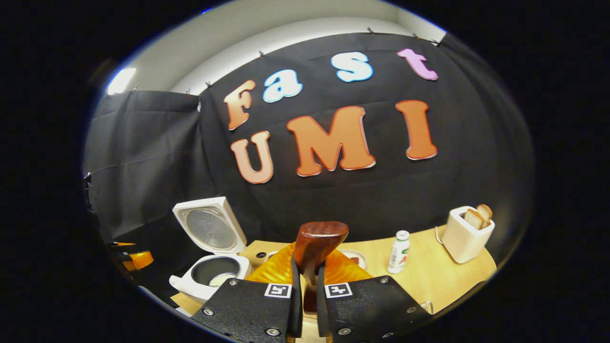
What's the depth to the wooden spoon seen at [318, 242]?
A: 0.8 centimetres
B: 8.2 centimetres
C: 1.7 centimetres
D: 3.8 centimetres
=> B
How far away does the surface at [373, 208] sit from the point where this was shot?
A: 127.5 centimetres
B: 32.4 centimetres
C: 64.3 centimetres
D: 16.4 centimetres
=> C
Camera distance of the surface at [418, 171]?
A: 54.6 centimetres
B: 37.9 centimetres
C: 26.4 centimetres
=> A
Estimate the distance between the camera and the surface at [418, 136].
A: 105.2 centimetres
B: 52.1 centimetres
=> B
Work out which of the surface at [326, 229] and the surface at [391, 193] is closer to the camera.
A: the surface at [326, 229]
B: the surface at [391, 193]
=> A
